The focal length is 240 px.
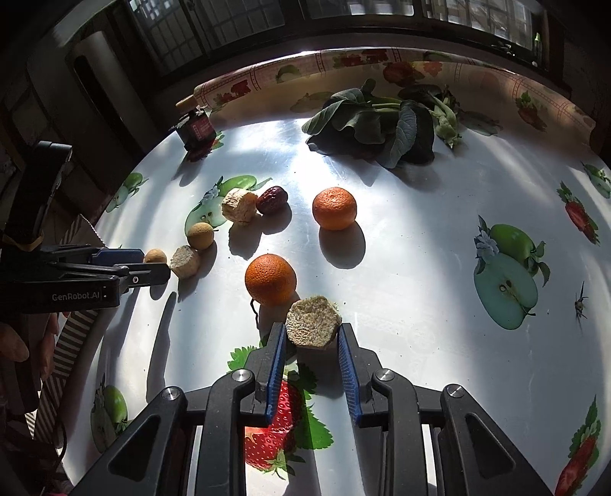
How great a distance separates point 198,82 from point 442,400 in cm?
181.5

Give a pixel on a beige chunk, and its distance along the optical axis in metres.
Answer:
[312, 322], 0.119 metres

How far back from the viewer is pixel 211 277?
0.178 metres

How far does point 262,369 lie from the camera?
0.268 feet

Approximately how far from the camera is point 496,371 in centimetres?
9.7

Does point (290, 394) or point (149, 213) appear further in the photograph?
point (149, 213)

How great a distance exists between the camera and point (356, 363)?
0.083m

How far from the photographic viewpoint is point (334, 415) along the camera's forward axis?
11.2 cm

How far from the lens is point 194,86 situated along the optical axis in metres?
1.087

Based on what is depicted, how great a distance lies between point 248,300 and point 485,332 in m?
0.159

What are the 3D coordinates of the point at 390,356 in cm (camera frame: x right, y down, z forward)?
(4.7, 4.8, 12.1)

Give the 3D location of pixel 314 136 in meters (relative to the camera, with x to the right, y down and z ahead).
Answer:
(0.008, -0.151, 0.234)

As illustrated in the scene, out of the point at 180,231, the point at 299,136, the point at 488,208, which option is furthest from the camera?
the point at 299,136

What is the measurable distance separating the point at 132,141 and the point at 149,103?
344mm

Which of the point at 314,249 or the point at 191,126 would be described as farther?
the point at 191,126

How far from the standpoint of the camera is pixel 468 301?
0.405ft

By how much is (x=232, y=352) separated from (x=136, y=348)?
0.104m

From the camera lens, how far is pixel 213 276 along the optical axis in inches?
7.00
